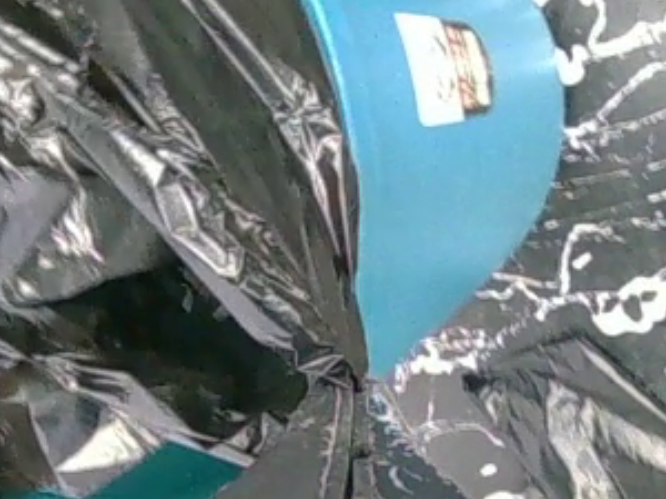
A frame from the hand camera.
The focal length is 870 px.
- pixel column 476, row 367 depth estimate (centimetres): 49.3
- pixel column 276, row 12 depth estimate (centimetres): 19.4
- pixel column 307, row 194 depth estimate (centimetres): 18.3
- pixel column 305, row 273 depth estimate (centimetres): 17.9
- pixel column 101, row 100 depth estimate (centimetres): 18.8
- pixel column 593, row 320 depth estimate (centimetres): 45.1
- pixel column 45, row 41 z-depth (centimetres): 19.0
